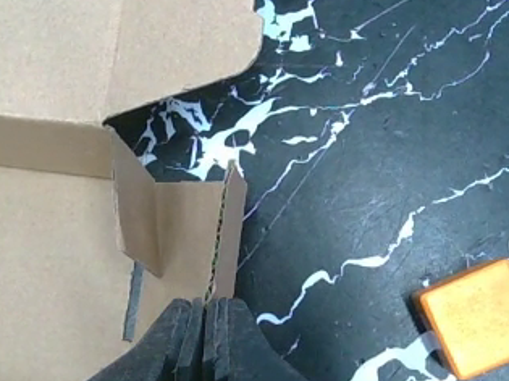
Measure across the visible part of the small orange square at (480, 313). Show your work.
Real size ~ 2.9 cm
Edge pixels: (461, 273), (504, 363)
Size in pixels = sqrt((504 - 461)**2 + (363 - 273)**2) = 100 px
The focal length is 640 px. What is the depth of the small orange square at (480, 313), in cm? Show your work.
Depth = focal length * real size / size in pixels = 640 * 2.9 / 100 = 18.6 cm
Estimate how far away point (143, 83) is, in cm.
18.9
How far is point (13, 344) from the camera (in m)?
0.242
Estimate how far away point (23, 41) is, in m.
0.201
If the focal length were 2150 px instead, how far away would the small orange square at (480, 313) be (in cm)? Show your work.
Depth = focal length * real size / size in pixels = 2150 * 2.9 / 100 = 62.4 cm
